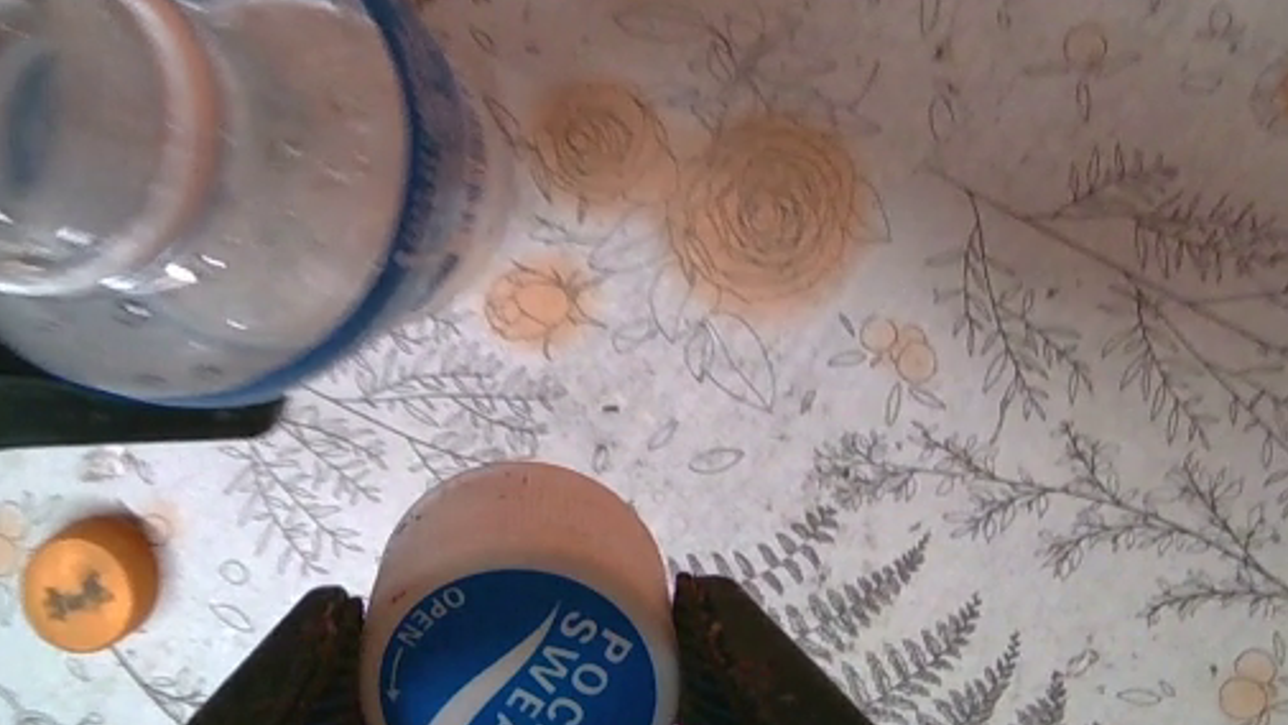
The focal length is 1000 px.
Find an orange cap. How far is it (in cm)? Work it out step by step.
Position in the image: (95, 575)
Endpoints: (32, 624), (150, 545)
Size in pixels = √((150 − 32)² + (624 − 545)²) = 142 px
True size ≈ 3.2 cm
Depth = focal length × true size ÷ size in pixels = 1000 × 3.2 ÷ 142 = 22.5 cm
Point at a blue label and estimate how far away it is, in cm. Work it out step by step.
Position in the image: (521, 690)
Endpoints: (380, 672), (654, 708)
Size in pixels = √((654 − 380)² + (708 − 672)²) = 276 px
True size ≈ 2.4 cm
Depth = focal length × true size ÷ size in pixels = 1000 × 2.4 ÷ 276 = 8.7 cm
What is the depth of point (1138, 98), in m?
0.215
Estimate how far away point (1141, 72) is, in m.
0.215
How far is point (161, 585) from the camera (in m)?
0.241
